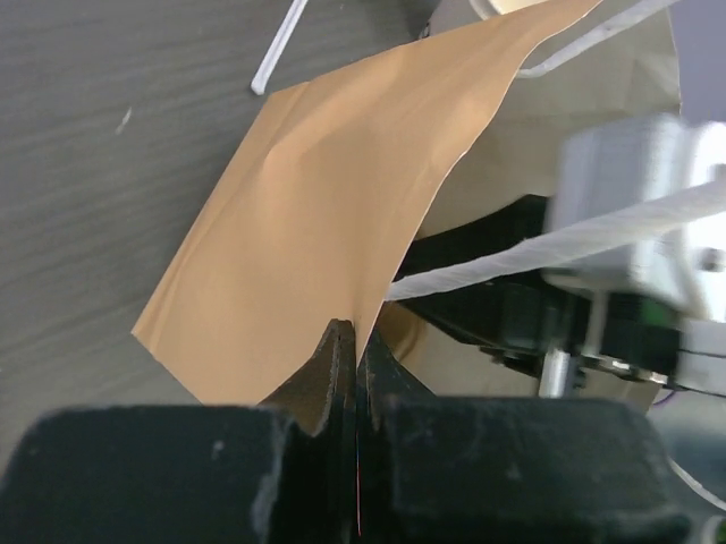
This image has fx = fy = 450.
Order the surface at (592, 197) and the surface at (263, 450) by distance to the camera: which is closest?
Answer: The surface at (263, 450).
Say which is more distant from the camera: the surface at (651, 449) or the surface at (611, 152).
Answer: The surface at (611, 152).
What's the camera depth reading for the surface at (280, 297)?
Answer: 17.9 centimetres.
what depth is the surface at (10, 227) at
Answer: 34.1 centimetres.
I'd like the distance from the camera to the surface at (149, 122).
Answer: 38.7 centimetres.
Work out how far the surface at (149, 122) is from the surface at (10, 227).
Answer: 13.7 centimetres.
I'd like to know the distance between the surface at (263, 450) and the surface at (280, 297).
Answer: 14.9 centimetres.
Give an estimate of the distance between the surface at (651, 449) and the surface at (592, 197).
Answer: 9.3 centimetres.
